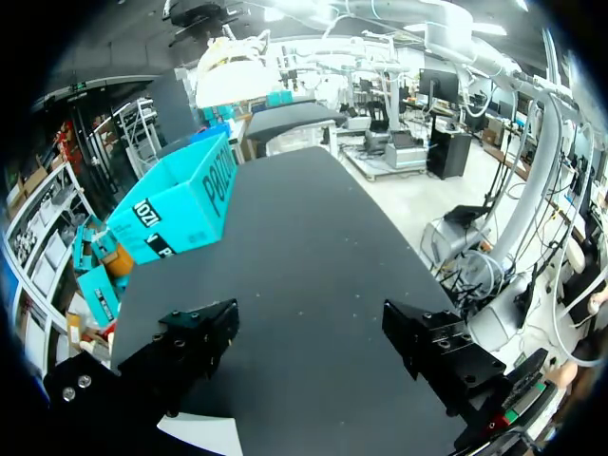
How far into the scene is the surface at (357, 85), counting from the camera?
2982mm

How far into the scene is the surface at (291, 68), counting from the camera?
1113mm

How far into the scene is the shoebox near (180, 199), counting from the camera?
326mm

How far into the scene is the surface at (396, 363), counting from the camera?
206mm

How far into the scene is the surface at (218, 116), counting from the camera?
1553mm

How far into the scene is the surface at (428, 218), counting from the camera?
1430mm

